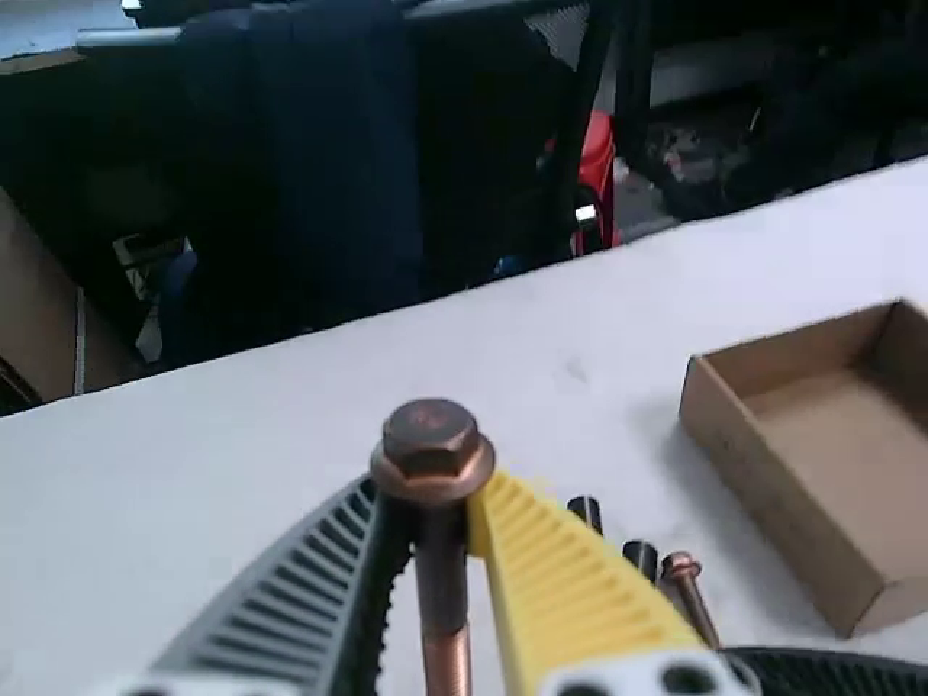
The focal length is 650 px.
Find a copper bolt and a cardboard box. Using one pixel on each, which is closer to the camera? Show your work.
Copper bolt: at (682, 569), depth ≈ 35.1 cm
Cardboard box: at (806, 416), depth ≈ 44.8 cm
Depths: 35.1 < 44.8
Closer to the camera: copper bolt
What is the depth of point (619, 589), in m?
0.091
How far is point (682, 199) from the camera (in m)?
1.929
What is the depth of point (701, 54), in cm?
224.6
